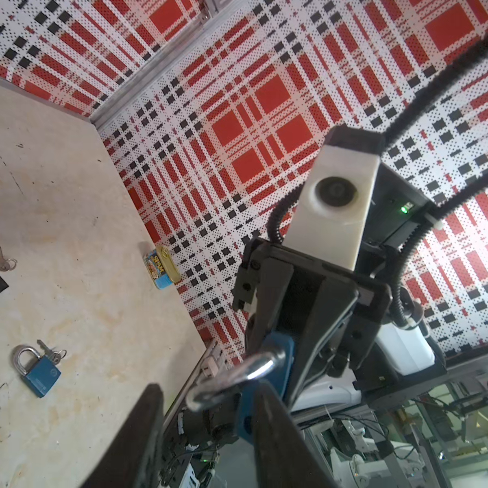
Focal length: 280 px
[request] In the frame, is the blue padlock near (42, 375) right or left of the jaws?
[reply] Left.
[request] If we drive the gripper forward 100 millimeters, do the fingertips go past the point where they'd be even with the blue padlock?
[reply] No.
